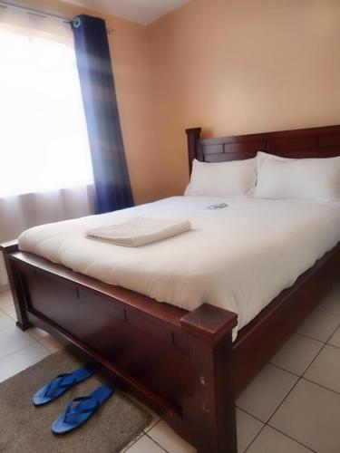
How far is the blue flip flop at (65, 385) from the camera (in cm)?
144.0
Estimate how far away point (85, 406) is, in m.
1.280
